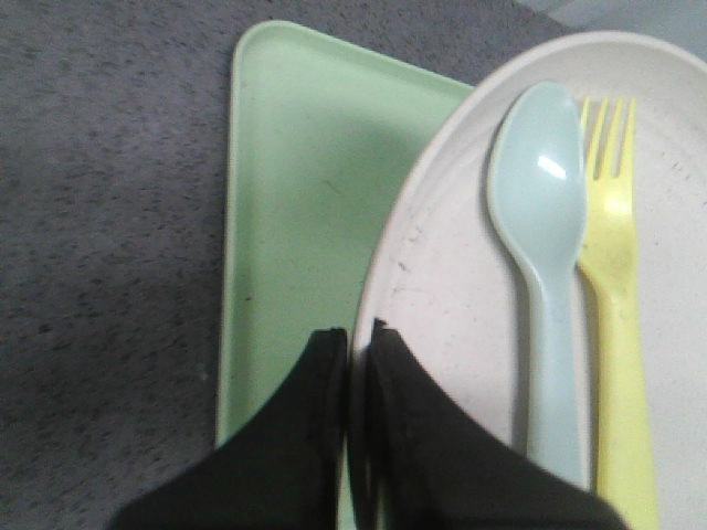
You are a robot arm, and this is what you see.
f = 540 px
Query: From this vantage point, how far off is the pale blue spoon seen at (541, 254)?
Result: 15.8 centimetres
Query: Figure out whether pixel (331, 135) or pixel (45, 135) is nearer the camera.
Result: pixel (45, 135)
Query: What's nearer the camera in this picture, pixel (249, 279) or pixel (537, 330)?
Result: pixel (537, 330)
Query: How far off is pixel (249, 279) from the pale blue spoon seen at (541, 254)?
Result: 14.0 centimetres
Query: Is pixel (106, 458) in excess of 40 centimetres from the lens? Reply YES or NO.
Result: NO
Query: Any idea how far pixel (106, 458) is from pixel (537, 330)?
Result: 16.2 centimetres
